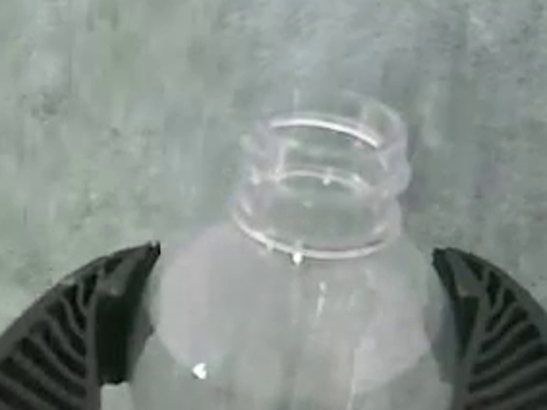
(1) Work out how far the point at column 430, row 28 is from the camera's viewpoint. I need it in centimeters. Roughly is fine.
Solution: about 22 centimeters
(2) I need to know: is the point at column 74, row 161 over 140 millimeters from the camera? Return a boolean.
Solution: true
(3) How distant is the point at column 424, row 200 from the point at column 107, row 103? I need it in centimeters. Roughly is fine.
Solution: about 9 centimeters
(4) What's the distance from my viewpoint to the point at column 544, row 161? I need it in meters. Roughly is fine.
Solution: about 0.21 meters
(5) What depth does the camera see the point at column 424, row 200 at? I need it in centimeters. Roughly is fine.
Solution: about 21 centimeters
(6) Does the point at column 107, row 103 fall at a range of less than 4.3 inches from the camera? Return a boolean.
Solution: false
